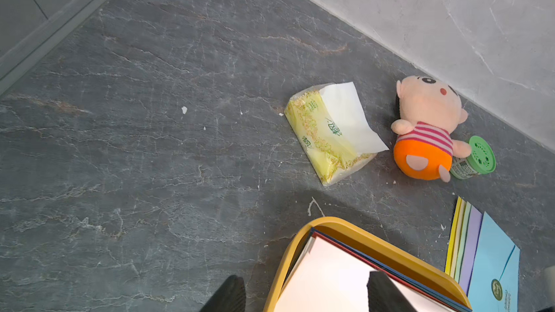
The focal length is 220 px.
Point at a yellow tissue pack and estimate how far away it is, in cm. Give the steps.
Pixel: (325, 132)
Endpoints: (312, 87), (356, 170)
Span in the image = sqrt((356 - 312)^2 + (170 - 87)^2) = 94 px
True span ≈ 12.8 cm
Depth = focal length * true span / span in the image = 220 * 12.8 / 94 = 30.0 cm
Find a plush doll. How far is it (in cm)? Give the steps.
Pixel: (432, 112)
Endpoints: (426, 180), (437, 81)
Span in the image = sqrt((437 - 426)^2 + (180 - 81)^2) = 100 px
True span ≈ 15.4 cm
Depth = focal length * true span / span in the image = 220 * 15.4 / 100 = 33.9 cm
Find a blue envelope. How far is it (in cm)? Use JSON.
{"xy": [496, 264], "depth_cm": 39.3}
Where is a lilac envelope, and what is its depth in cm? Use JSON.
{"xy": [476, 215], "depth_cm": 41.6}
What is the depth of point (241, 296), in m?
0.093
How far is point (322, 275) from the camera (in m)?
0.218
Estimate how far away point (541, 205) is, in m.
0.511
